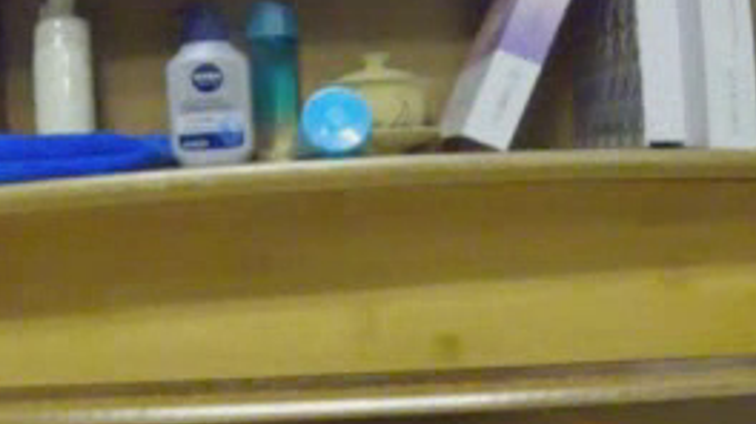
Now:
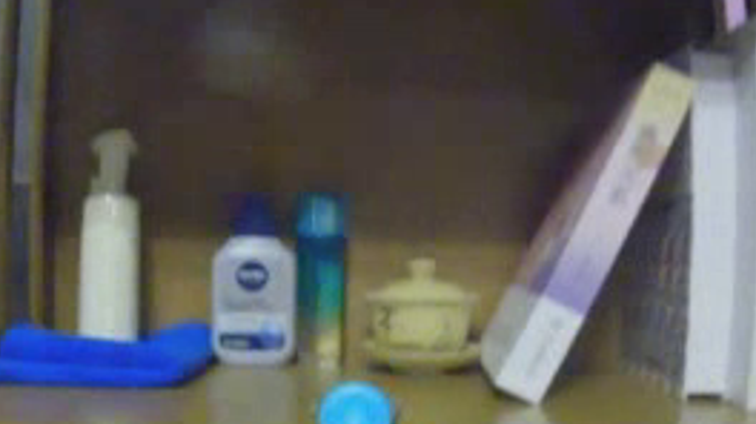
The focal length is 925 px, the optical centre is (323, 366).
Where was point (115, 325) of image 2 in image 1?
[74, 127]
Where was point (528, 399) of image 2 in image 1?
[494, 144]
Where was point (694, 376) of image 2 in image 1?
[653, 127]
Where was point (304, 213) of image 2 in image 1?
[255, 17]
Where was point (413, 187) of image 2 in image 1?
[359, 2]
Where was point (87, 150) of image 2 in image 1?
out of view
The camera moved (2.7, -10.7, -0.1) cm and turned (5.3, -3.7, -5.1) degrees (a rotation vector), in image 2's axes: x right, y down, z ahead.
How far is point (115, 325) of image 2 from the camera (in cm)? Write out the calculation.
Same point in image 1: (74, 127)
Lens distortion: too large to triangulate
Depth by eye ≈ 66.3 cm
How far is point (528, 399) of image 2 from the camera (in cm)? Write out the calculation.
Same point in image 1: (494, 144)
Lens distortion: too large to triangulate
Depth by eye ≈ 52.9 cm
